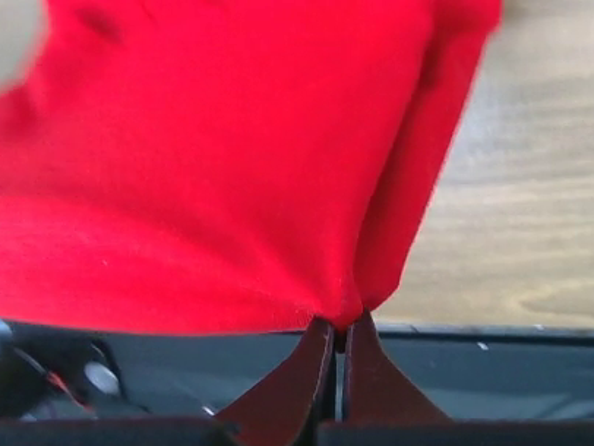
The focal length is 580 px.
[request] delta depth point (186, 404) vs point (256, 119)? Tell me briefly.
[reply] From the camera, point (186, 404) is more distant than point (256, 119) by 23 centimetres.
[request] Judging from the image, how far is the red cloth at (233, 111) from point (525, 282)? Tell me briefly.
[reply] As the crow flies, the red cloth at (233, 111) to point (525, 282) is 18 centimetres.
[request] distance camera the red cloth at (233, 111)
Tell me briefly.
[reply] The camera is separated from the red cloth at (233, 111) by 26 centimetres.
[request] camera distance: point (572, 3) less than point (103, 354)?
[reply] yep
